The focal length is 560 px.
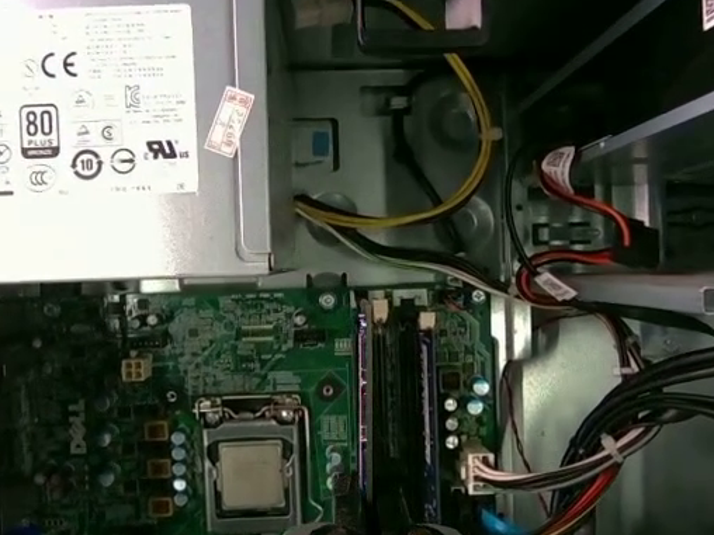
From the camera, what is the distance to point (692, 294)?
0.472ft

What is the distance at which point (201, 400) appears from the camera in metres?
0.261

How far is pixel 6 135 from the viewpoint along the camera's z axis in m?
0.122

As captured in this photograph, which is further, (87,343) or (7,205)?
(87,343)

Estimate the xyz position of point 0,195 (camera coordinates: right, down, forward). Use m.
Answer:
(-0.080, -0.016, 0.122)

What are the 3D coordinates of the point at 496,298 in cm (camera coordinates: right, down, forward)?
(6.9, 1.5, 27.7)

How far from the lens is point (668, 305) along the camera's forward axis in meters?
0.154

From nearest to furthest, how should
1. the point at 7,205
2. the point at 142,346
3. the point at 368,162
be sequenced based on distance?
1. the point at 7,205
2. the point at 142,346
3. the point at 368,162

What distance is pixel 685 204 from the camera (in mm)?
283

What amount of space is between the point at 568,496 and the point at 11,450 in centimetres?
25.5

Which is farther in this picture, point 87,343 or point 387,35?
point 87,343

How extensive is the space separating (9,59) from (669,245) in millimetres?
288

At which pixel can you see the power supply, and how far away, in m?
[69, 103], 0.123 m

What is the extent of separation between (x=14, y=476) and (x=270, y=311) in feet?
0.481

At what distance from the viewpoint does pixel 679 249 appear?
0.933 feet

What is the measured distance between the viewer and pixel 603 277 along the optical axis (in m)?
0.196

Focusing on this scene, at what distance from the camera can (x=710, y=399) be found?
201mm

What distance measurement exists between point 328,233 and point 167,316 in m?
0.087
